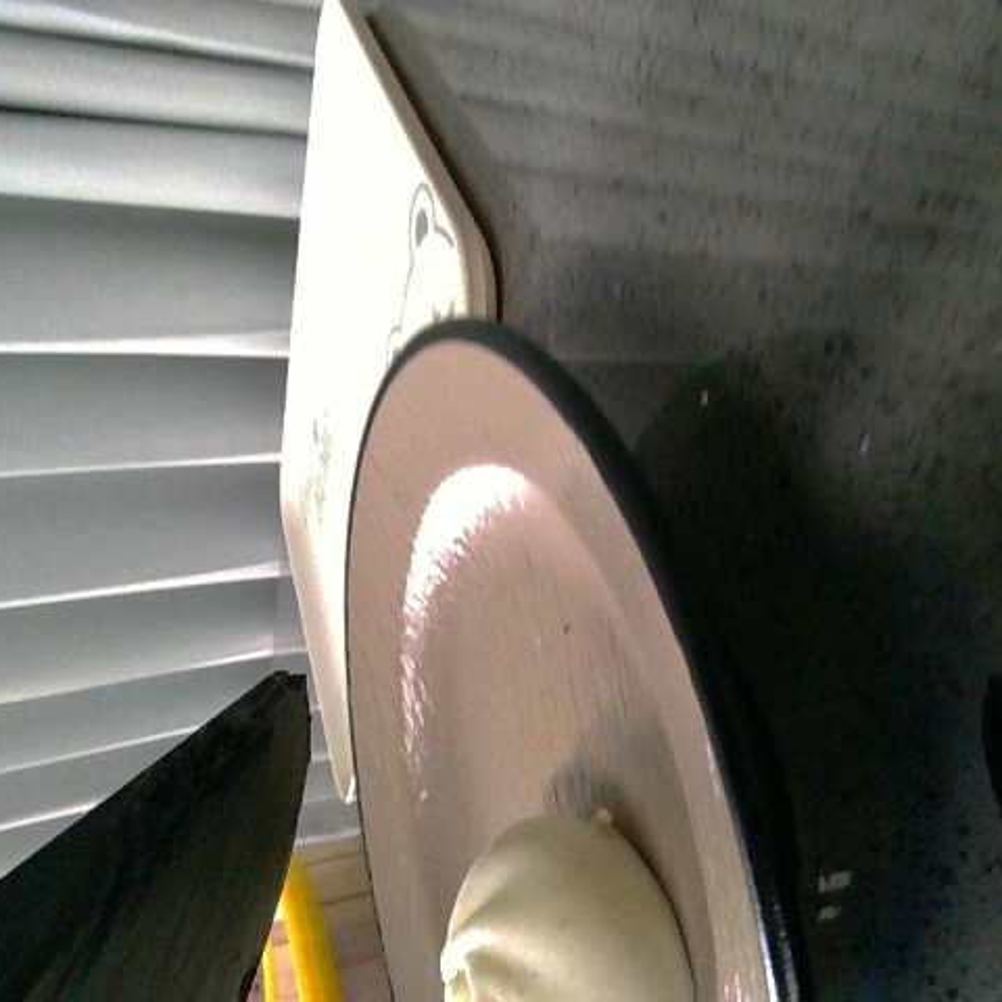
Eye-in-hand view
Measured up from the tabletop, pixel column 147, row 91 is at 0.091 m.
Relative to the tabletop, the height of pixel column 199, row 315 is 0.064 m.
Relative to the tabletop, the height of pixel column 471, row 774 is 0.023 m.
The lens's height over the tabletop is 0.108 m.
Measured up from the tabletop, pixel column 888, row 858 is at 0.000 m.
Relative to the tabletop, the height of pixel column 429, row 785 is 0.032 m.
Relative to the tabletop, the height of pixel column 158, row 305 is 0.089 m.
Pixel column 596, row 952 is 0.042 m above the tabletop.
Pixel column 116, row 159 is 0.108 m above the tabletop.
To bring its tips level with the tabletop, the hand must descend 0.057 m.
